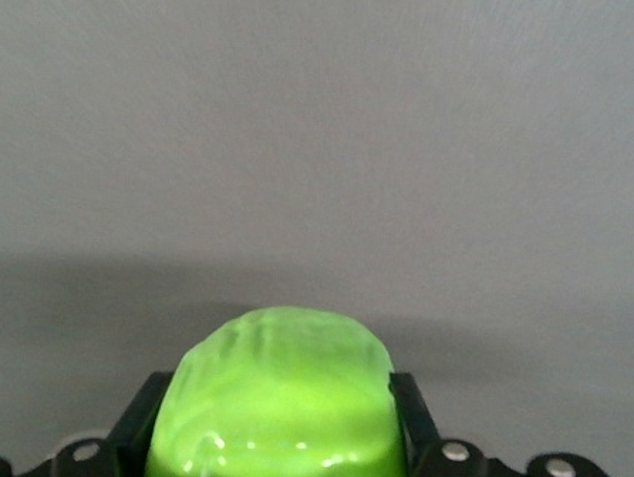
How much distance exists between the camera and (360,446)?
0.403ft

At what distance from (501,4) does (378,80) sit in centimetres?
5.2

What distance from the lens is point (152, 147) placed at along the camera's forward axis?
0.684 feet

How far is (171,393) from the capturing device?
0.13 metres

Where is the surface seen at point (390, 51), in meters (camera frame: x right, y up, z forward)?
(0.027, 0.069, 0.202)

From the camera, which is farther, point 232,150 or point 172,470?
point 232,150

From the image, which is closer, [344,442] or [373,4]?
[344,442]

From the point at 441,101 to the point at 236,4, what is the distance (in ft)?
0.28

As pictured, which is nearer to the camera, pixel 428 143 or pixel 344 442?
pixel 344 442

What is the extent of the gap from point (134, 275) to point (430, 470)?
0.15 meters

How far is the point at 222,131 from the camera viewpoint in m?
0.21

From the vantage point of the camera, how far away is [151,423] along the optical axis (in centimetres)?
13.8

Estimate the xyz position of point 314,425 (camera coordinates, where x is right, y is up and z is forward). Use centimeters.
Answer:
(-0.1, -4.1, 12.3)

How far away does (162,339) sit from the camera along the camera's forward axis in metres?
0.22

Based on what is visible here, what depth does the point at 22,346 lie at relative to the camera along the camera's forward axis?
225 millimetres

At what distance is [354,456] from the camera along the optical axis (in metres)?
0.12

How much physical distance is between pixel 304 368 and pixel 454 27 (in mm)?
138
